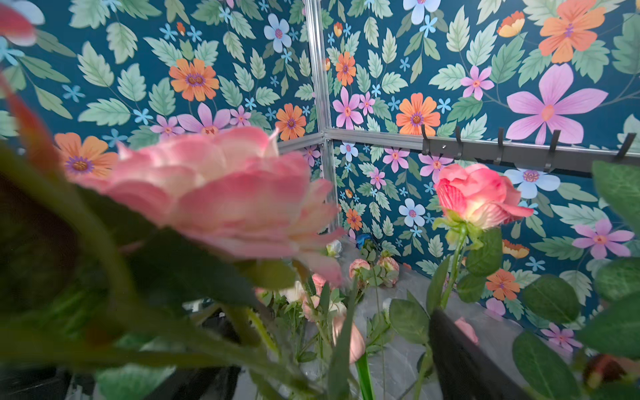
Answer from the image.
If I wanted my jaws lined up with the stem located at column 463, row 229, how far would I slide sideways?
right by 5.0 inches
Range to the stem located at column 463, row 229?
~8.5 inches
